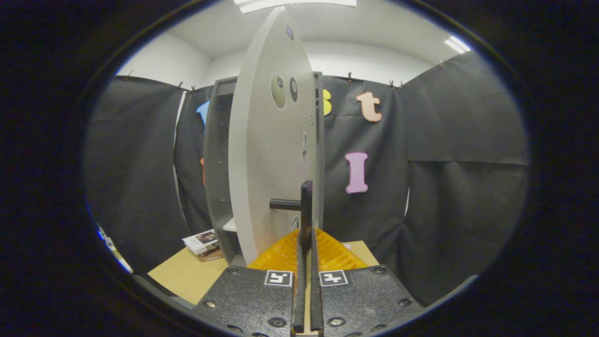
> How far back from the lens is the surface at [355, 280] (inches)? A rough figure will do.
2in
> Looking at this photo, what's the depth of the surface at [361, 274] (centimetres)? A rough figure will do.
6cm
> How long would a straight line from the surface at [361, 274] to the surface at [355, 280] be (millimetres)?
6mm
